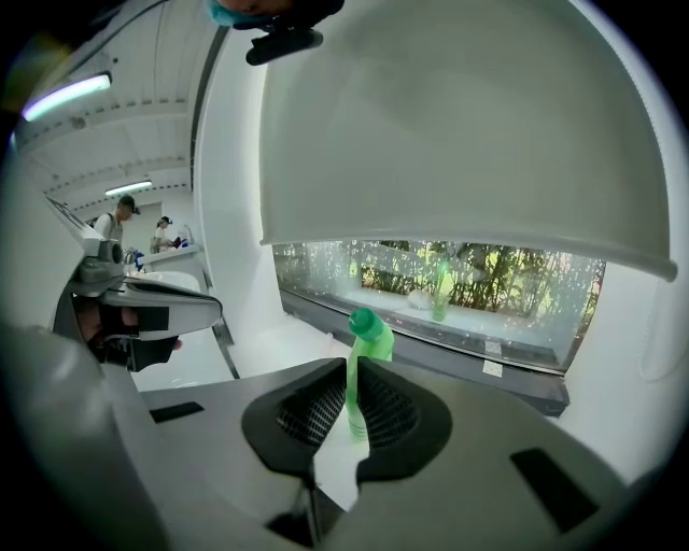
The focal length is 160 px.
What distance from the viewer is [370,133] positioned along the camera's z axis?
184 millimetres

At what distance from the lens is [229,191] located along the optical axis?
40.4 cm

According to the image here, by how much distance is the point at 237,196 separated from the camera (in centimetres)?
42.4

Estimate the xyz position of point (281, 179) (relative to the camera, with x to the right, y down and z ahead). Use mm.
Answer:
(-154, -233, 350)

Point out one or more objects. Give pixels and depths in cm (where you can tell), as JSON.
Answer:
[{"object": "bottle", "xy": [366, 350]}, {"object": "lowered blind", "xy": [453, 141], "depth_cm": 12.7}]

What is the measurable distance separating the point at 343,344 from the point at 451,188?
1.393 feet

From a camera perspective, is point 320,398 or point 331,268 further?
point 331,268

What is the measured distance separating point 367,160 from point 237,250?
45.9 centimetres

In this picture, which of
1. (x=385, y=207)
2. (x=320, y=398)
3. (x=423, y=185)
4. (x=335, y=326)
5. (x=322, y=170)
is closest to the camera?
(x=320, y=398)

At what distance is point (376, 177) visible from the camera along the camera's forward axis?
202 mm

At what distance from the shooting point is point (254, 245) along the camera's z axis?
19.49 inches

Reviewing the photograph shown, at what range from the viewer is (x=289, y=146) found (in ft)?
0.99

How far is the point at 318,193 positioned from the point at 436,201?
0.21 metres

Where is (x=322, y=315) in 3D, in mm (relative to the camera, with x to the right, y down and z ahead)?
(-74, 138, 530)

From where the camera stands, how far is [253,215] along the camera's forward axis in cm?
47.2

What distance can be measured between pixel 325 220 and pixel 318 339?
357mm

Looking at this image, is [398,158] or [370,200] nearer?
[398,158]

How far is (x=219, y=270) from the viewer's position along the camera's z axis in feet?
1.40
